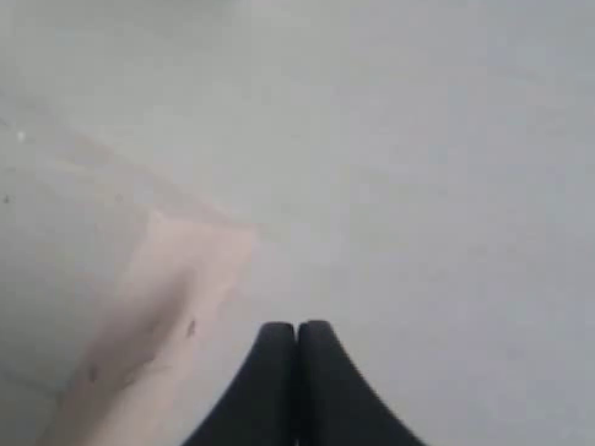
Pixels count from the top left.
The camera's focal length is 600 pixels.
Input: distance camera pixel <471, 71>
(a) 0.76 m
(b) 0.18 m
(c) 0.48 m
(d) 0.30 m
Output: b
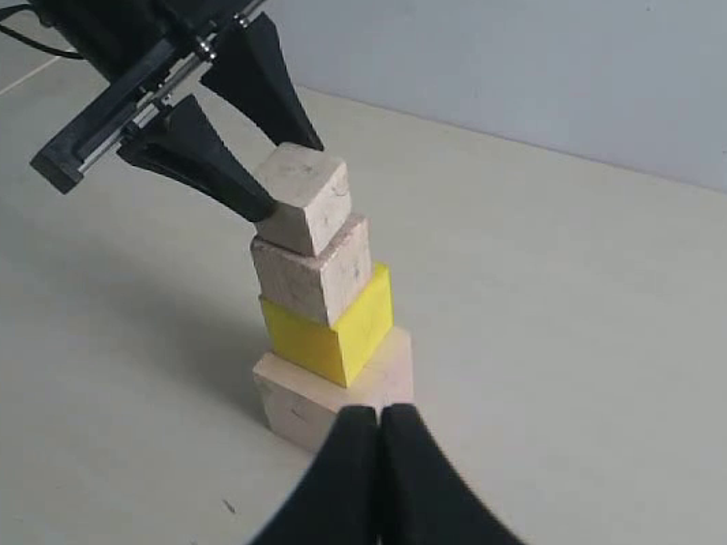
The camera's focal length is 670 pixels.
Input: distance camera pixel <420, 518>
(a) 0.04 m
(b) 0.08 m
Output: b
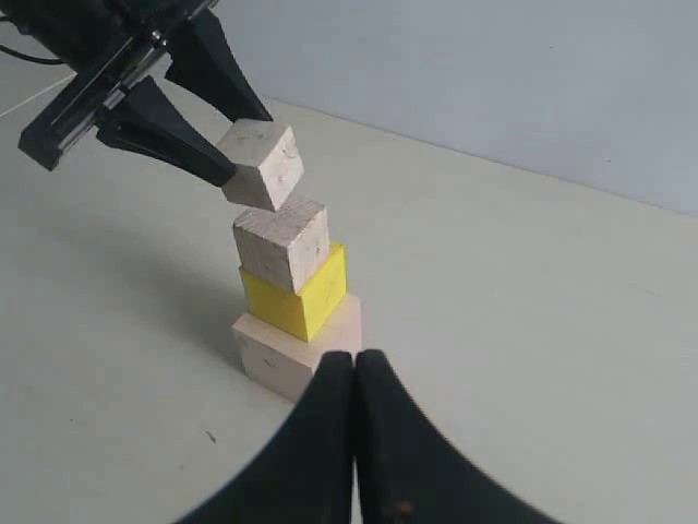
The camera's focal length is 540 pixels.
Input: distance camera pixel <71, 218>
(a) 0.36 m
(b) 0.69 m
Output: b
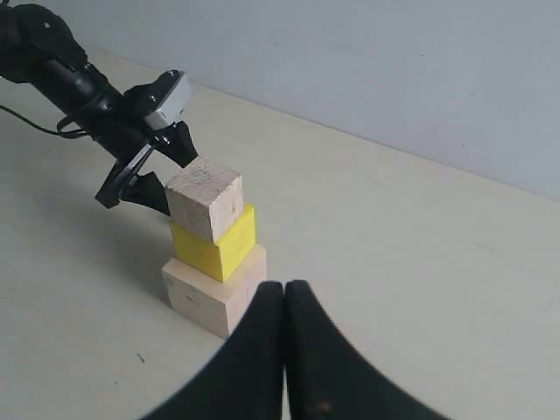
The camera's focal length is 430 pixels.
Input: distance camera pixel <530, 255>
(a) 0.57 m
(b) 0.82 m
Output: a
